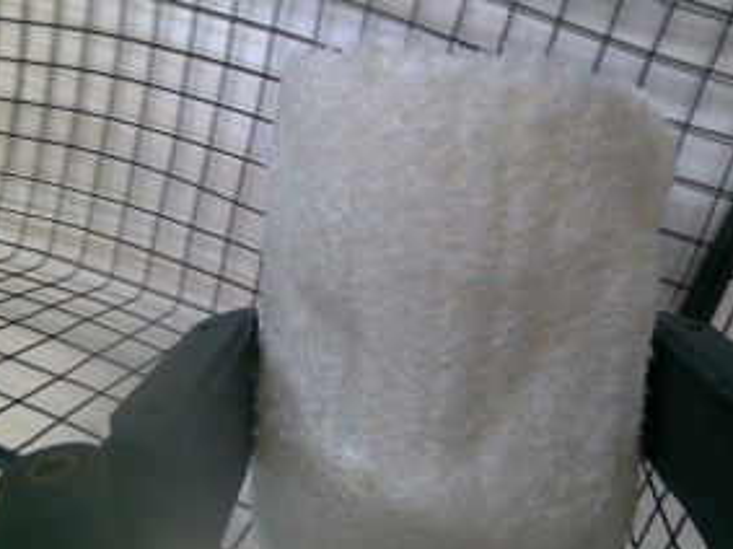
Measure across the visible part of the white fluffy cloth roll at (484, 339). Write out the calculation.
Physical size ≈ 5.4 cm
Endpoints: (259, 320), (646, 354)
Size in pixels = sqrt((646 - 259)^2 + (354 - 320)^2) = 388 px
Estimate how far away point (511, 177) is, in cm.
6.3
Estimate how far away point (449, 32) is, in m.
0.151
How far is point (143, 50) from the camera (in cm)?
17.5
